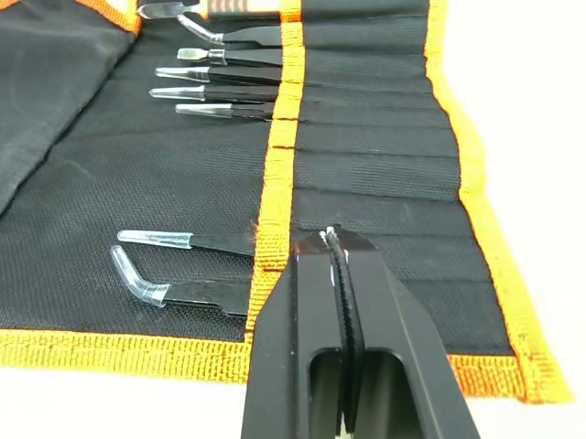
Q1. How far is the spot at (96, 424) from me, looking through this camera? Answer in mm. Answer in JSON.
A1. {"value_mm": 83}

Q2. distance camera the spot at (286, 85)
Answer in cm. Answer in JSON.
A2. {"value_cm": 16.4}

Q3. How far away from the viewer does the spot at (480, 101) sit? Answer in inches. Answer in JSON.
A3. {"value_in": 6.1}

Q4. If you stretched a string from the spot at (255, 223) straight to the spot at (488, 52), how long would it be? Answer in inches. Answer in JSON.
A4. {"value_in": 6.1}

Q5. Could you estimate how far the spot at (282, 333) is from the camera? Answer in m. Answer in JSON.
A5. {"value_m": 0.061}

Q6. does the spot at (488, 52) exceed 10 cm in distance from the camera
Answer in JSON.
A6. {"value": true}

